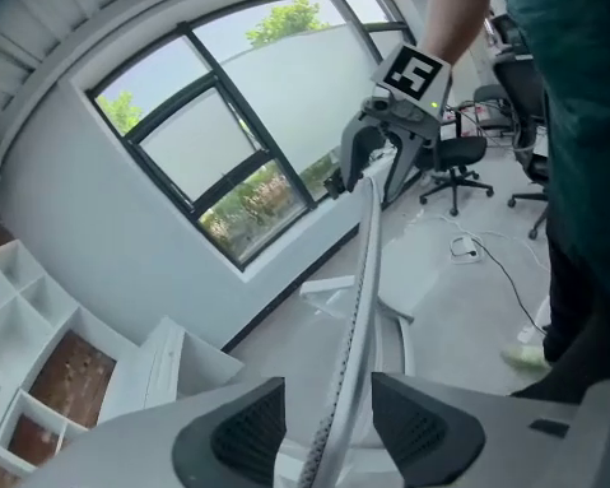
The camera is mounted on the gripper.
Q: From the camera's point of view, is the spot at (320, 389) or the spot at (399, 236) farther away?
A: the spot at (399, 236)
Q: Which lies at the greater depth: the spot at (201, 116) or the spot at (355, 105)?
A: the spot at (355, 105)
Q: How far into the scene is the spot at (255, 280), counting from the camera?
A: approximately 1.57 m
